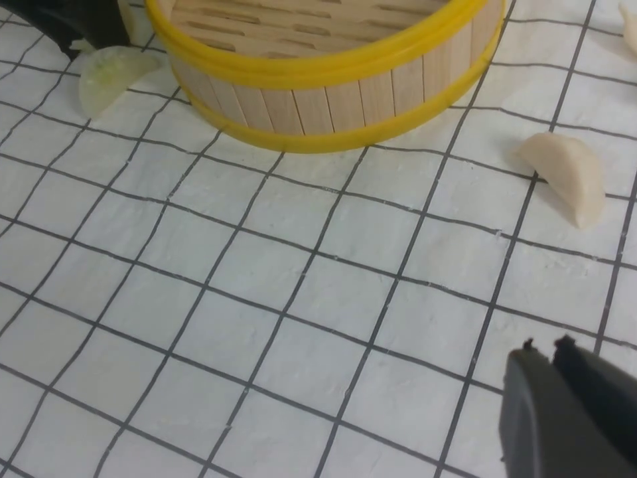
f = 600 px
Quick check: how far is the spot at <528, 239> from the spot at <132, 36>?
a: 0.145 metres b: 0.319 metres c: 0.066 metres d: 0.030 metres
Answer: b: 0.319 metres
Okay, the spot at <223, 218> versus the spot at <622, 433>: which one's closer to the camera?
a: the spot at <223, 218> b: the spot at <622, 433>
Answer: b: the spot at <622, 433>
How far off is the spot at <528, 239> from whoever took this picture?
a: 0.064 metres b: 0.311 metres c: 0.141 metres d: 0.029 metres
Answer: b: 0.311 metres
In this image, which is closer: the spot at <99, 221> or the spot at <132, 36>?
a: the spot at <132, 36> b: the spot at <99, 221>
Answer: b: the spot at <99, 221>
What's the range from the camera to the spot at <442, 81>?
a: 0.760 metres b: 1.668 metres c: 0.347 metres
Answer: c: 0.347 metres
